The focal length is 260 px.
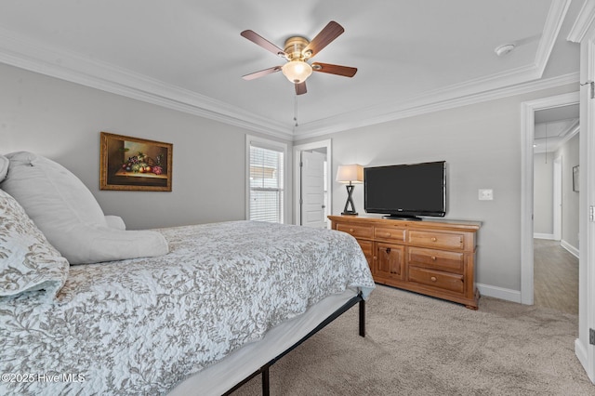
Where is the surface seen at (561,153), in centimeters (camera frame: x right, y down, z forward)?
(625, -105, 613)

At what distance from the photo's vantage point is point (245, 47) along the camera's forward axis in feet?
7.79

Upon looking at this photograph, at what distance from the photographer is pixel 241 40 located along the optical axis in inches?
89.4

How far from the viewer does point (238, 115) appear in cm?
403

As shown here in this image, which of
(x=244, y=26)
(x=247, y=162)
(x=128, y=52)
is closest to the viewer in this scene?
(x=244, y=26)

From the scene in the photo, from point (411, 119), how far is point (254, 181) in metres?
2.64

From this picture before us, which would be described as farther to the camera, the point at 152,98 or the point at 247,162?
the point at 247,162

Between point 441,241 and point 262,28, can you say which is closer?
point 262,28

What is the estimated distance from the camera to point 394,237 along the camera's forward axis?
3340mm

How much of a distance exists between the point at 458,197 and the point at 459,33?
1.94 metres

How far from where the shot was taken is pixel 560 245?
6000 millimetres

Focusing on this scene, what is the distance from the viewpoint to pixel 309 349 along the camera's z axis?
2045 mm

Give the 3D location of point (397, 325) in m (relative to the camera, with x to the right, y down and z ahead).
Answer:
(0.93, 1.19, 2.42)

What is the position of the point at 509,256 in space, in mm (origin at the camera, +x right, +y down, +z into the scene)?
(2454, 671, 2988)

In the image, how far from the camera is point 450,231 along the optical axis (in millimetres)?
2918

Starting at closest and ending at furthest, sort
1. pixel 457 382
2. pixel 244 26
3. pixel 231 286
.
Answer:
1. pixel 231 286
2. pixel 457 382
3. pixel 244 26

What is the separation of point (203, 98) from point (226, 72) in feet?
2.77

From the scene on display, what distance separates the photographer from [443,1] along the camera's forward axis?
5.94 feet

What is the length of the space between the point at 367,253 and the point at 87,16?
3.72 metres

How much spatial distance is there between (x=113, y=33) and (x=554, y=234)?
31.6ft

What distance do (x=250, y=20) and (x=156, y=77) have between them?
1578mm

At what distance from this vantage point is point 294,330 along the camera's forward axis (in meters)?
1.58
